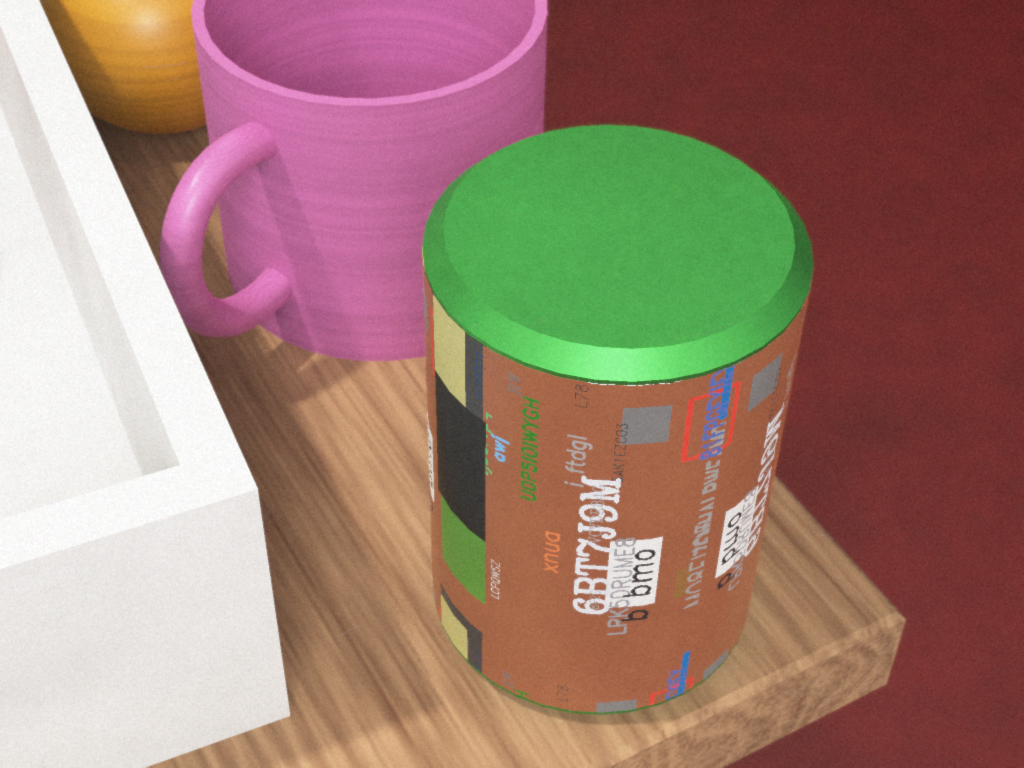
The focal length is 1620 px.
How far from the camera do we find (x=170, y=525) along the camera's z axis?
0.300 metres

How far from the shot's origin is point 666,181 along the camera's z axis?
0.315 m

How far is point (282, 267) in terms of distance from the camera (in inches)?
16.60

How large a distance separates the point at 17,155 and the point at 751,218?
27.4cm

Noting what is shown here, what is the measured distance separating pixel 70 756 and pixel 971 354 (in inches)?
52.46

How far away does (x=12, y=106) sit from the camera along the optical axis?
0.460 metres

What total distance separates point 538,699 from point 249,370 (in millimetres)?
132

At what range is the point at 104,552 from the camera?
29.8cm

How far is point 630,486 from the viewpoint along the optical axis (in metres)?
0.300

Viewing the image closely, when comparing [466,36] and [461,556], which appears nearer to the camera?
[461,556]

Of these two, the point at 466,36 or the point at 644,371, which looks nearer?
the point at 644,371

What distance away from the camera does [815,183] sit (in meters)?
1.737

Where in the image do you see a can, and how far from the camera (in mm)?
(605, 408), 286 mm

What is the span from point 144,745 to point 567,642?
92 mm

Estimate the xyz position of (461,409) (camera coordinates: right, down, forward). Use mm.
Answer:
(-10, 5, 306)

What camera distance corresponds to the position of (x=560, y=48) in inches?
75.41

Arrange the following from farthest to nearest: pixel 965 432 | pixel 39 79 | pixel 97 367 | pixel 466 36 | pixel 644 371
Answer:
pixel 965 432, pixel 466 36, pixel 97 367, pixel 39 79, pixel 644 371

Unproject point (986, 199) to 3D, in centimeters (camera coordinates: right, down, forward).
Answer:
(50.5, -19.6, 172.2)
